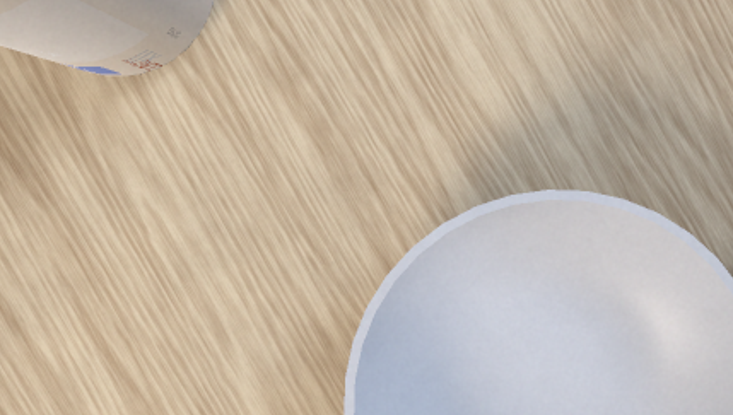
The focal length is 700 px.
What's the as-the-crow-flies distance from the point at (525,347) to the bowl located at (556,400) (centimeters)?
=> 2
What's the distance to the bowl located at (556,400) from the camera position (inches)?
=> 9
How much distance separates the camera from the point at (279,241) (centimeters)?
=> 24
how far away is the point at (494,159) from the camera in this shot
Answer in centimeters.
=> 23
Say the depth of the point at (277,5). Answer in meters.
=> 0.24
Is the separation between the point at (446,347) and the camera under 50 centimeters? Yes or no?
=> yes
